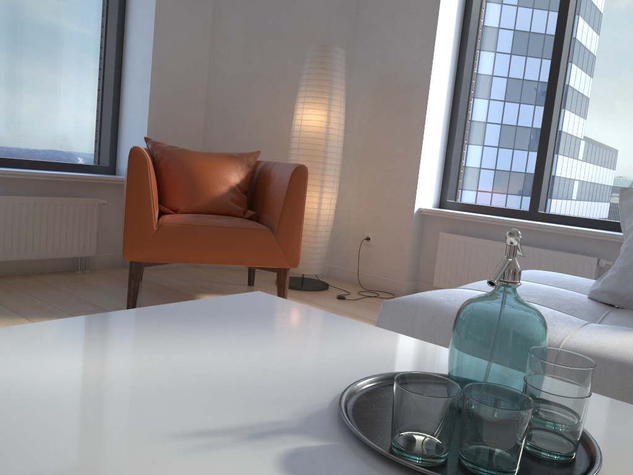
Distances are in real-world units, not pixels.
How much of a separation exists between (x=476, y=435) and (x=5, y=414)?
537 millimetres

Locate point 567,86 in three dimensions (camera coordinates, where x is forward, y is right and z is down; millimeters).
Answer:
(3424, 1566, -940)

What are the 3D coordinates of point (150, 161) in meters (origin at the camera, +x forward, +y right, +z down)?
(2.61, -0.79, -0.36)

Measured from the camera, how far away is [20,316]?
2408mm

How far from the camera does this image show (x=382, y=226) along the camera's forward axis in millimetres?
3763

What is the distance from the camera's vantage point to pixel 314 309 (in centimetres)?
127

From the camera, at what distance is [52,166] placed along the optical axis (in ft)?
11.2

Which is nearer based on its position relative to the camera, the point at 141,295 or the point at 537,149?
the point at 141,295

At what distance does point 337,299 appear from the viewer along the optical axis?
133 inches

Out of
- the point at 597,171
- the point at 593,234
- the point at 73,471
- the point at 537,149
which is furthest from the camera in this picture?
the point at 537,149

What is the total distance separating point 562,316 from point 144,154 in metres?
1.88

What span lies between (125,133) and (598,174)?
9.92 feet

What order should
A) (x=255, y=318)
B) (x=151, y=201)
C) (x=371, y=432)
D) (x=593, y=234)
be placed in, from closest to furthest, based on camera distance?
(x=371, y=432) < (x=255, y=318) < (x=151, y=201) < (x=593, y=234)

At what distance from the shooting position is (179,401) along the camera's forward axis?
715 millimetres

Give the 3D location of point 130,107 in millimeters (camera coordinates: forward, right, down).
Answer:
(3626, -1229, -861)

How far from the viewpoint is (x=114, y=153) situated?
12.2 feet

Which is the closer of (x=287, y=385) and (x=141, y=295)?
(x=287, y=385)

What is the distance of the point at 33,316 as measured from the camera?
2434 millimetres

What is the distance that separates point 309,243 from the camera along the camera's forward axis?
138 inches

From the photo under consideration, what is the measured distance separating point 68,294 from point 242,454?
2.57 m

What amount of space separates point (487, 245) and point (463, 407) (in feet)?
9.37

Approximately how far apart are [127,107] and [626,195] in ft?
9.79

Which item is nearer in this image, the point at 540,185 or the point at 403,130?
the point at 540,185
